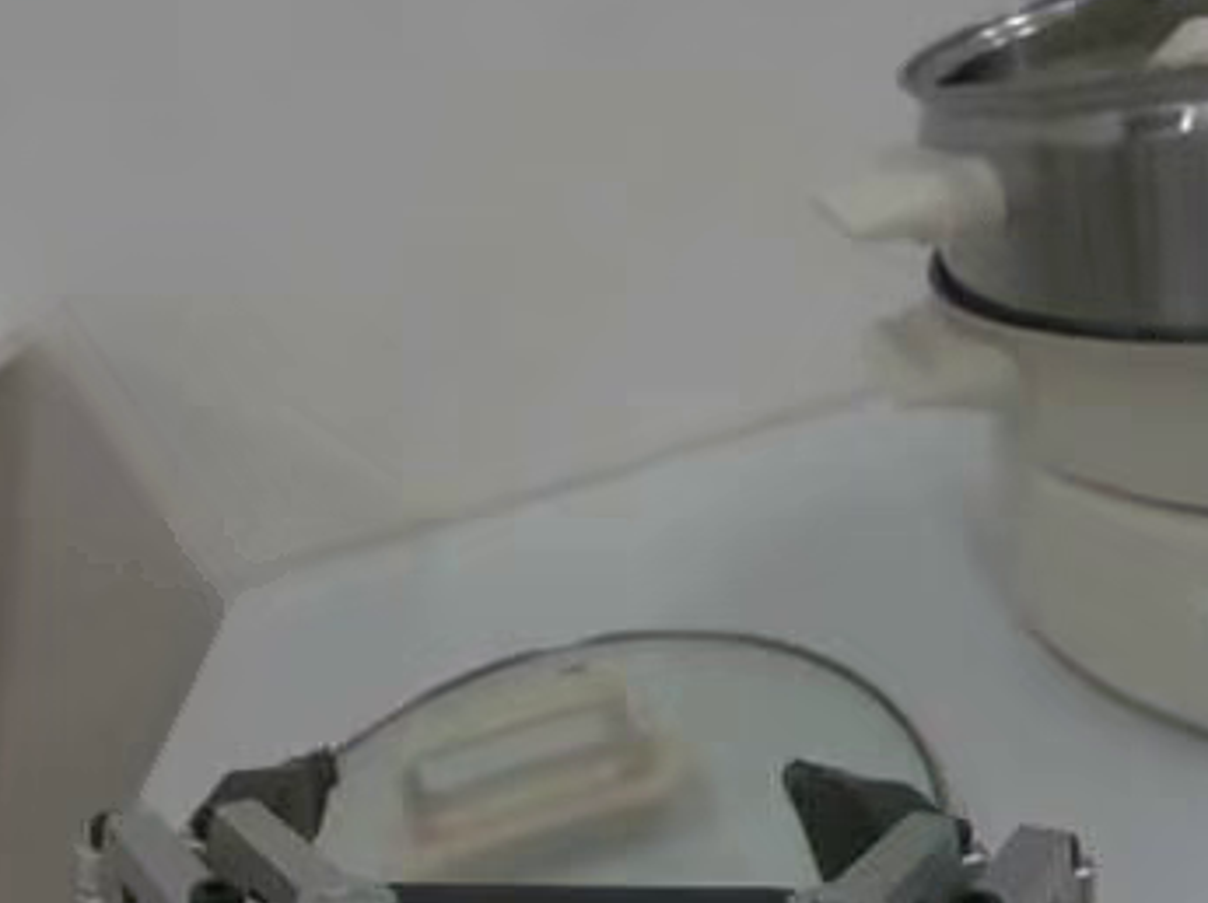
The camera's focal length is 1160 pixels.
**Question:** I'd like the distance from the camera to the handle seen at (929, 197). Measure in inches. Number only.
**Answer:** 14.0

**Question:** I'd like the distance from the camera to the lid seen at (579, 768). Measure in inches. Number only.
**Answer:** 15.7

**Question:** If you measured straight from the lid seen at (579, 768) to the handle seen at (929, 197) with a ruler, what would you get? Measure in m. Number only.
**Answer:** 0.219

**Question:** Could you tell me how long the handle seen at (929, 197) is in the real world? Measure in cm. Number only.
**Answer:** 5.4

